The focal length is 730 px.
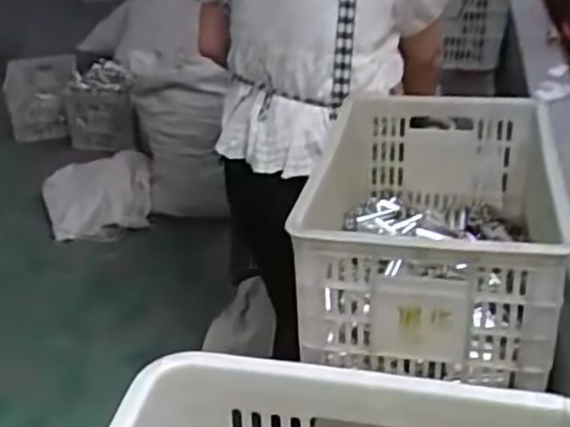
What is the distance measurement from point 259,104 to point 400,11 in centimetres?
29.9

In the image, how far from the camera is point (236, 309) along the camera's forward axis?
2.00 m

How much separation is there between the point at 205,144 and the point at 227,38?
129.9 centimetres

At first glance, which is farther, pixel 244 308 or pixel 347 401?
pixel 244 308

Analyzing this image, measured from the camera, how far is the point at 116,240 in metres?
2.81

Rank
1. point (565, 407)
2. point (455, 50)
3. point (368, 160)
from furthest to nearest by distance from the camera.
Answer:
1. point (455, 50)
2. point (368, 160)
3. point (565, 407)

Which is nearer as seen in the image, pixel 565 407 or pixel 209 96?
pixel 565 407

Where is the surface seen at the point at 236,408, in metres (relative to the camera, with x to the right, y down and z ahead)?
(-0.039, 0.159, 0.593)

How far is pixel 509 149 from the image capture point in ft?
4.10

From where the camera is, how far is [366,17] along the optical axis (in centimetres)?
127.0

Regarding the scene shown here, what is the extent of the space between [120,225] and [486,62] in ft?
4.79

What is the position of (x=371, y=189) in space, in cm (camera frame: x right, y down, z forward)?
(15.6, -4.4, 132.7)

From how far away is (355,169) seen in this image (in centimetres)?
132.6

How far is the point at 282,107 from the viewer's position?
132.3 centimetres

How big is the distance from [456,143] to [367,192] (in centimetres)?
18.0

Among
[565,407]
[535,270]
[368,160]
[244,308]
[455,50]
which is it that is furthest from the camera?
[455,50]

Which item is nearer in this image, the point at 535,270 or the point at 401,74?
the point at 535,270

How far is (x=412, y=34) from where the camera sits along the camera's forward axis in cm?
137.6

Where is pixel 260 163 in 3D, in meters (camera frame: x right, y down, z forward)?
(-0.044, -0.089, 1.314)

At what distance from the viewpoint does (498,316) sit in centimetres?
82.8

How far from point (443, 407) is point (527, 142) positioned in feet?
2.55

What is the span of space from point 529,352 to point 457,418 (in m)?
0.32

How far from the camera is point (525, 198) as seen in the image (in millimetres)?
1253
